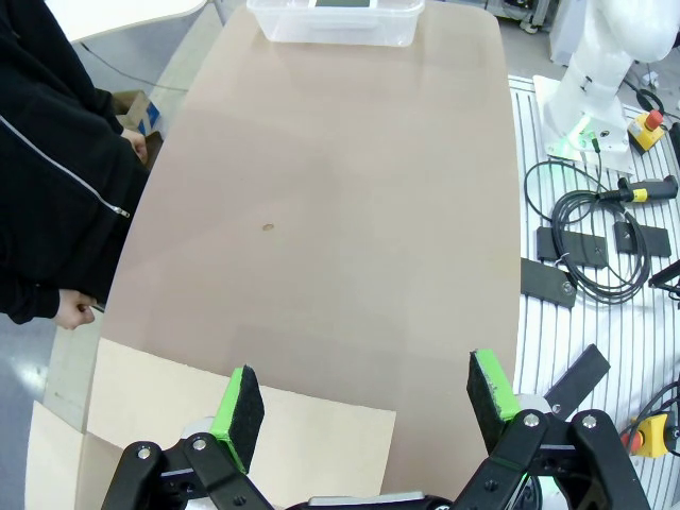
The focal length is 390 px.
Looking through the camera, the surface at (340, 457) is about 32.9 cm away.
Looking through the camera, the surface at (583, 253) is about 61.1 cm away.
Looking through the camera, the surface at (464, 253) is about 50.0 cm away.
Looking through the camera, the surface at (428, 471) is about 41.1 cm away.
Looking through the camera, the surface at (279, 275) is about 51.5 cm away.
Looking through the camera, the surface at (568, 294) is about 58.9 cm away.
